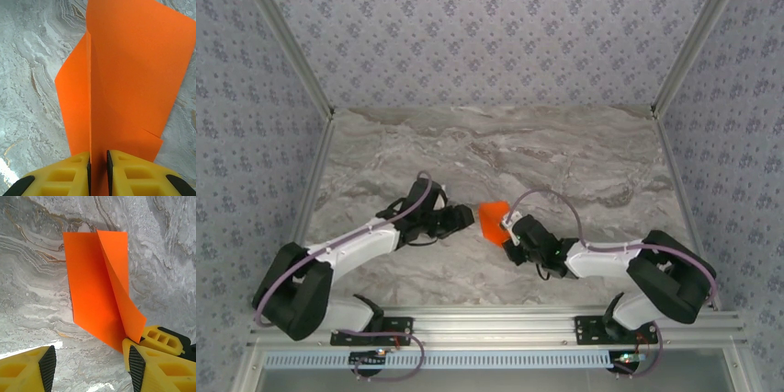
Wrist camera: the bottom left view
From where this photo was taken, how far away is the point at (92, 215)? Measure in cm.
The point at (92, 215) sits about 17.8cm away.

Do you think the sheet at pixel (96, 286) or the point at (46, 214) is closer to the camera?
the point at (46, 214)

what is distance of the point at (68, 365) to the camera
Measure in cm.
About 17.9cm from the camera.

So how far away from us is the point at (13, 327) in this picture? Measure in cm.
Estimated at 13.4cm.

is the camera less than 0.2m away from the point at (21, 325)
Yes

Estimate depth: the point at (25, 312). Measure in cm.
About 13.9cm from the camera.

